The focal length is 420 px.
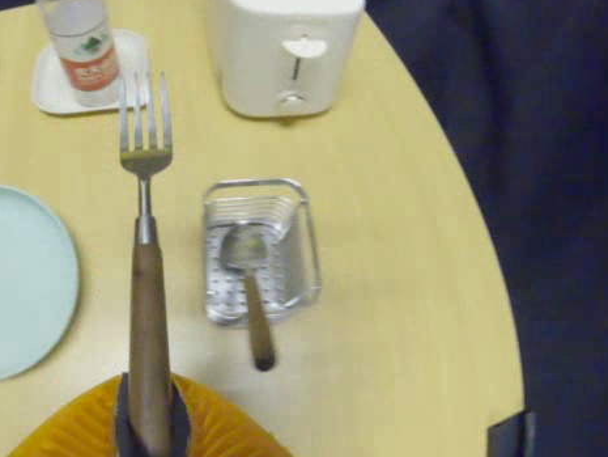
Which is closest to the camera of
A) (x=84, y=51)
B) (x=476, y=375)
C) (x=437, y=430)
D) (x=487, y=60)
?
(x=84, y=51)

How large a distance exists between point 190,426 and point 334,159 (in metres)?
0.353

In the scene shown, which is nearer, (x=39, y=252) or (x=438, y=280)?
(x=39, y=252)

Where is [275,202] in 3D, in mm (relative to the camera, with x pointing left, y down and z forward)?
(21, -21, 305)

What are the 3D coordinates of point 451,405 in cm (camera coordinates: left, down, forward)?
(-15.8, 18.9, 35.1)

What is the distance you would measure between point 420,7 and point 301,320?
0.779 metres

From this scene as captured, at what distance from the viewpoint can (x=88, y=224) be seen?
1.122 feet

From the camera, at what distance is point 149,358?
12.1cm

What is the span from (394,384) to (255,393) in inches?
4.88

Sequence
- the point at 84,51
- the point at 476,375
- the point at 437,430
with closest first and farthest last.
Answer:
the point at 84,51
the point at 437,430
the point at 476,375

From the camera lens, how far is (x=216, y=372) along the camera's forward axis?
0.320m

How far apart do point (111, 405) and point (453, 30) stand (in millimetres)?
941

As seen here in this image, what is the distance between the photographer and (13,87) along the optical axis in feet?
1.239

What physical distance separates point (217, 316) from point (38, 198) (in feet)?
0.703

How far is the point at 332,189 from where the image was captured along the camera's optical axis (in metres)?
0.409

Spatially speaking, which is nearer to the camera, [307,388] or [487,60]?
[307,388]

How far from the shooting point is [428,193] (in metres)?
0.431

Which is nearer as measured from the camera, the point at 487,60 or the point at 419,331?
the point at 419,331

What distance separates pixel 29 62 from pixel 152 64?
0.162 meters

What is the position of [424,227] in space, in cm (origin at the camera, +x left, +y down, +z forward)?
(-12.4, 0.1, 41.5)

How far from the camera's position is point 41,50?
405 millimetres

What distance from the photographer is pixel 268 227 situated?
33.9cm

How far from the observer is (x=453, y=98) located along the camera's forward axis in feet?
2.814
